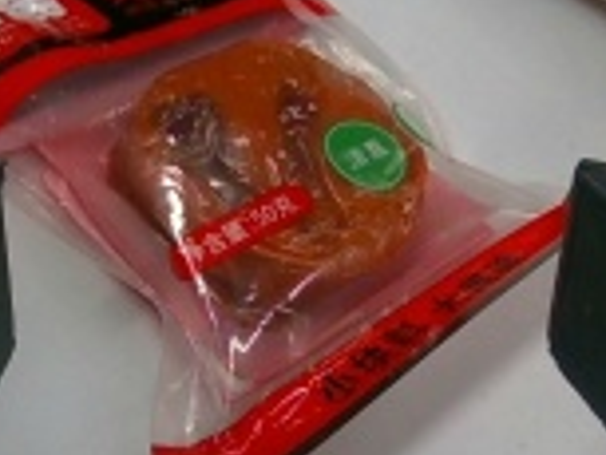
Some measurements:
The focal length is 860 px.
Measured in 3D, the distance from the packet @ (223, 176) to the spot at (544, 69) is 11.9 cm.
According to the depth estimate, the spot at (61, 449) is 14.0 cm from the camera.
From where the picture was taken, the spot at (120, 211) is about 15.6 cm away.
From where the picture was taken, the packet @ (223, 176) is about 15.8 cm away.
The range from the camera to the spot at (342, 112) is 17.6 cm.
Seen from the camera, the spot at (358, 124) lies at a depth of 17.5 cm.
